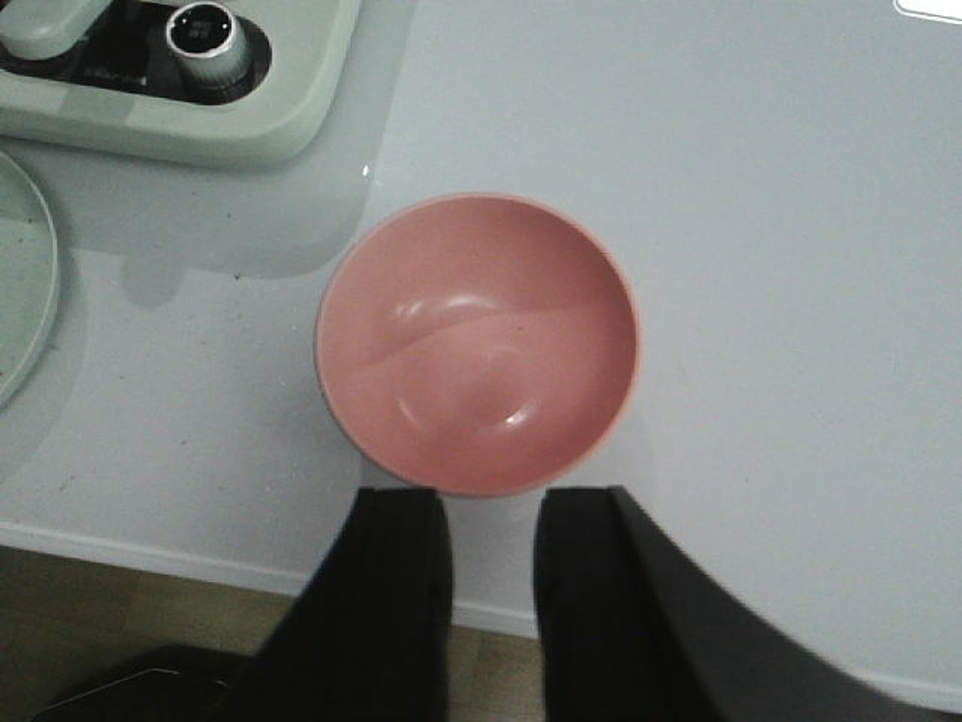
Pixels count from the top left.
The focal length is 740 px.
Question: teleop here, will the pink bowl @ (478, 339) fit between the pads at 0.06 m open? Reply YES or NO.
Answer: NO

